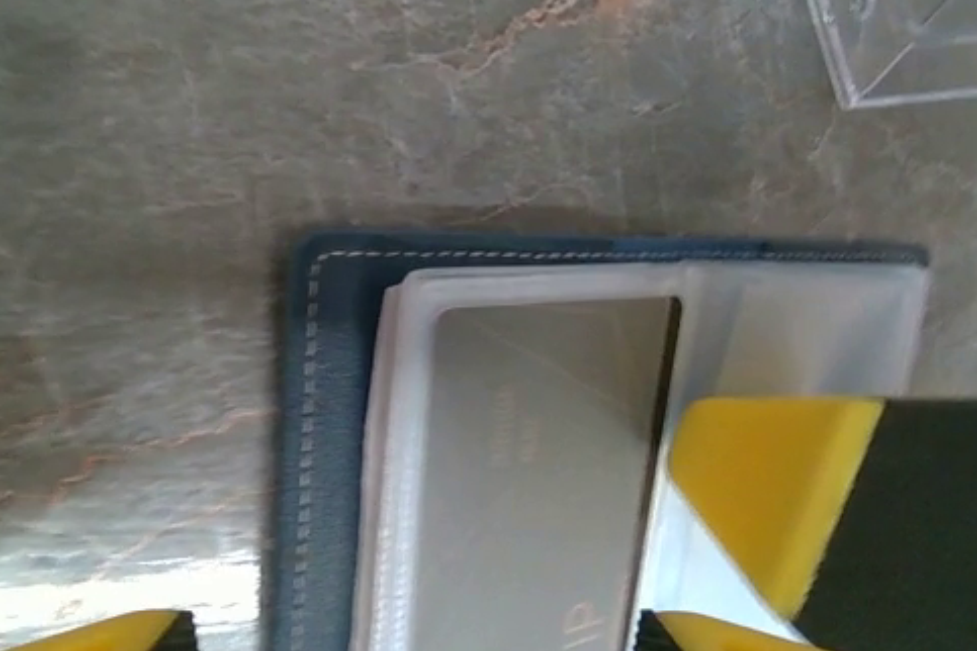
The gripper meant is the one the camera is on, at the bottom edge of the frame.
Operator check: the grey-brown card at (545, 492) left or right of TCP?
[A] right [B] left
[A] right
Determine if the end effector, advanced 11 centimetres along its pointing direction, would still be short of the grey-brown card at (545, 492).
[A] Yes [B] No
[B] No
